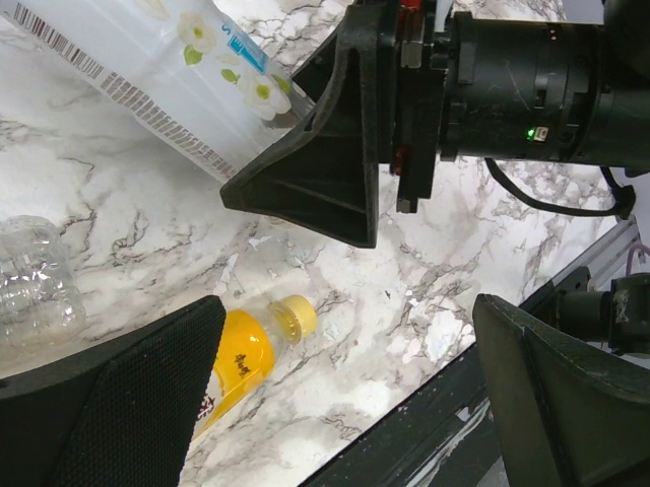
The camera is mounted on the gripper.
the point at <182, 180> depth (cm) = 29.6
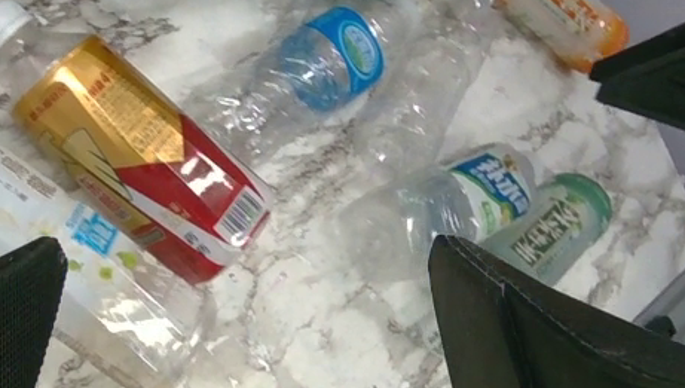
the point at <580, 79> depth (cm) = 71.1
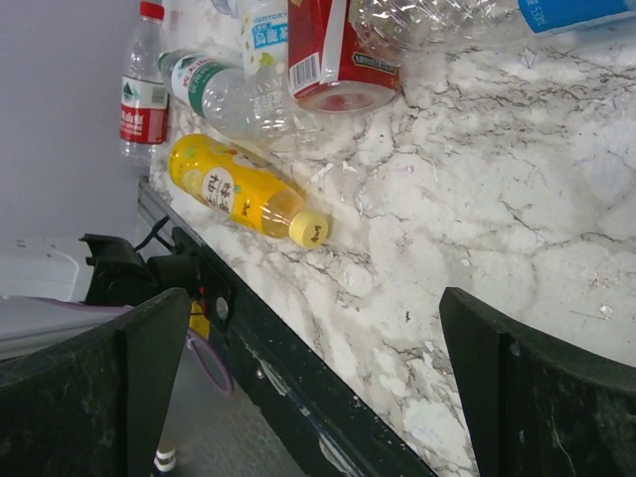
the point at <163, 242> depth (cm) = 64.0
